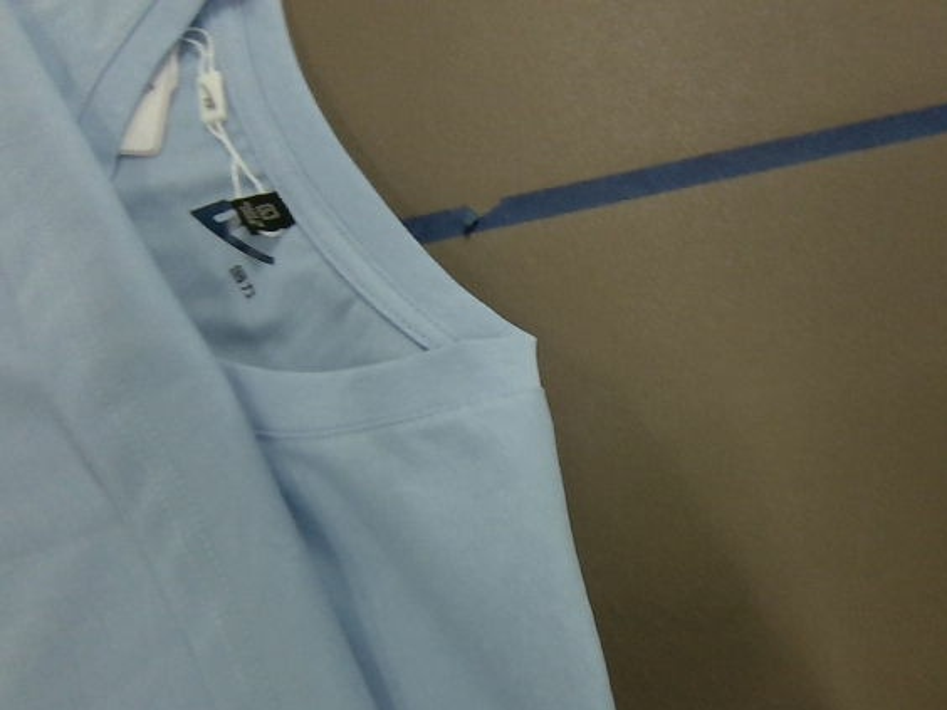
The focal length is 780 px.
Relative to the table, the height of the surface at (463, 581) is 2.2 centimetres.
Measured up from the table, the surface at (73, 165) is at 1.7 centimetres.
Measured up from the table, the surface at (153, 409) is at 1.6 centimetres.
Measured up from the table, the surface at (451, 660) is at 1.8 centimetres.
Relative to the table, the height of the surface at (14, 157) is 1.8 centimetres.
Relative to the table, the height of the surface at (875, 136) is 0.0 centimetres.
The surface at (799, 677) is 0.0 centimetres above the table.
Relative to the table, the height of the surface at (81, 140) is 1.5 centimetres.
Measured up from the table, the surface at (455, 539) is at 2.1 centimetres.
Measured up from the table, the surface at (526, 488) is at 2.6 centimetres.
